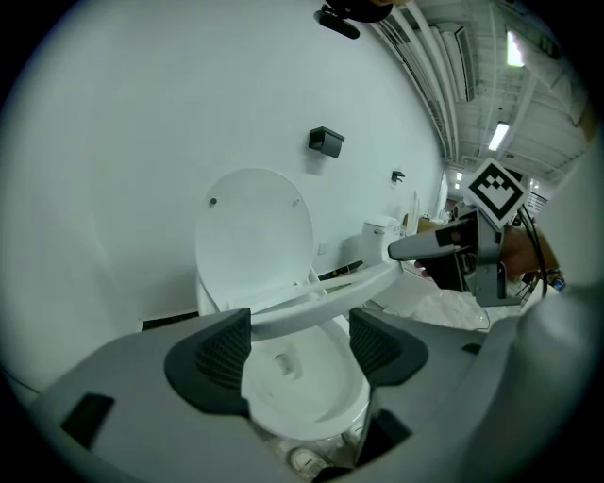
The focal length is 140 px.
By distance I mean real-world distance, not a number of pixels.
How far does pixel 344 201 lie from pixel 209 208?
93.4 cm

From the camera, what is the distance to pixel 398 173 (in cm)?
131.1

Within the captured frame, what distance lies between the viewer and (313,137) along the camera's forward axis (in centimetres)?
66.5

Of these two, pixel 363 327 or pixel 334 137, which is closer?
pixel 363 327

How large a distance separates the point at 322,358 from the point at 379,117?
5.497 ft

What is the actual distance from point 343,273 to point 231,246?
48.11 inches

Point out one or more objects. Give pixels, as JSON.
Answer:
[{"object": "bowl", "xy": [302, 387]}, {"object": "seat", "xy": [321, 304]}]

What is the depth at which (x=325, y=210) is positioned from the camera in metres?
0.950

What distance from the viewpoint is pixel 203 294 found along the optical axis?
12.73 inches

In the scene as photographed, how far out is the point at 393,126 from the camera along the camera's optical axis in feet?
3.454

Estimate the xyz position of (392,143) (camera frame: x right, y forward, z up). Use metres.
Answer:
(0.927, 1.134, 0.984)

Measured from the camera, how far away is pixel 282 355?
18.75 inches

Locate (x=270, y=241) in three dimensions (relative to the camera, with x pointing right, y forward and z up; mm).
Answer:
(-95, 433, -2)

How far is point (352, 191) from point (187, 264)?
1167mm

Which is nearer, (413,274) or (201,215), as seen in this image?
(201,215)

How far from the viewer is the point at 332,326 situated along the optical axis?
424 mm

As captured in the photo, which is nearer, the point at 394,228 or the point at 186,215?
the point at 186,215

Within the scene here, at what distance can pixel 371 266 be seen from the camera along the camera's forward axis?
1010mm
